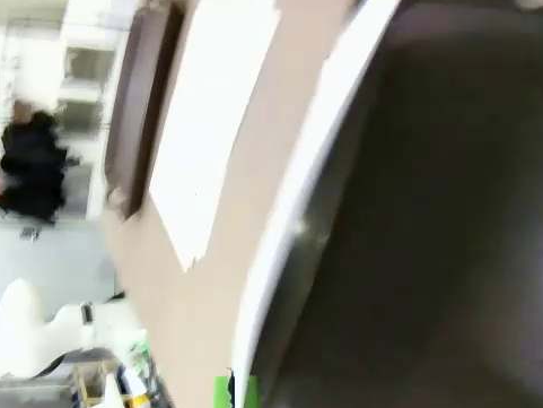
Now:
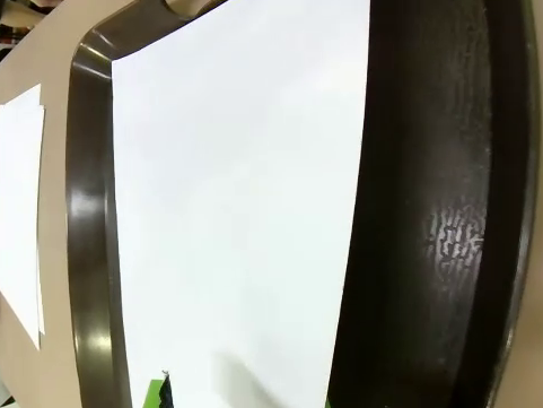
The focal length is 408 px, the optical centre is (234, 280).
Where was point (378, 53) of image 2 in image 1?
out of view
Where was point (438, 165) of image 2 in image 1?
out of view
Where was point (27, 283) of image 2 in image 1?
[196, 200]
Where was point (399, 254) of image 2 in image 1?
out of view
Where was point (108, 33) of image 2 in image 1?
out of view
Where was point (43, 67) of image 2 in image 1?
out of view
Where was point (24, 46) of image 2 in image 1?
out of view
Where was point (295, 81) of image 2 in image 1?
out of view
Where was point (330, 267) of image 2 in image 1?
out of view
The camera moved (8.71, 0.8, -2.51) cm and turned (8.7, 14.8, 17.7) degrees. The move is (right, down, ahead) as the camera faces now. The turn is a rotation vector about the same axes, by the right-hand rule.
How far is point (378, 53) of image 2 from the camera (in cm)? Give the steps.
Same point in image 1: out of view, so can't triangulate
Depth by eye ≈ 13.7 cm
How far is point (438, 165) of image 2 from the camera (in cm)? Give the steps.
Same point in image 1: out of view, so can't triangulate
Depth by eye ≈ 13.1 cm
